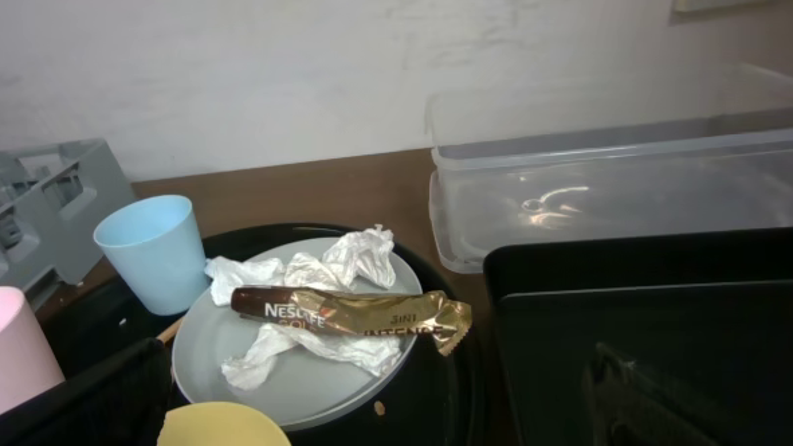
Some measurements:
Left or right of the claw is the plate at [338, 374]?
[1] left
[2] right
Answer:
[1]
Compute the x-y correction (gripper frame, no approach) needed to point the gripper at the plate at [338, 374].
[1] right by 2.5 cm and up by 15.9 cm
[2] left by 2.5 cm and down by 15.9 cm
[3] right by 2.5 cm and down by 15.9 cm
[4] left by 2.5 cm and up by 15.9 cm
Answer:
[2]
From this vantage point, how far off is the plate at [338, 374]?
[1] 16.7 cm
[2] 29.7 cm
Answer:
[2]
